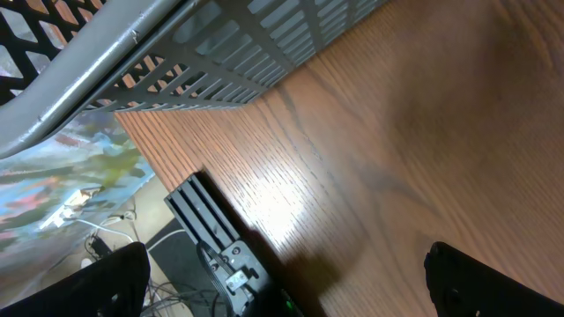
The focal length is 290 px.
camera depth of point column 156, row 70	141 mm
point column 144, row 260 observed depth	93 mm
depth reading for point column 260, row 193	376 mm
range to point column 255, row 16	149 mm
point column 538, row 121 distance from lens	299 mm
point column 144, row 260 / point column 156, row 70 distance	92 mm
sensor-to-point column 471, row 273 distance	73 mm
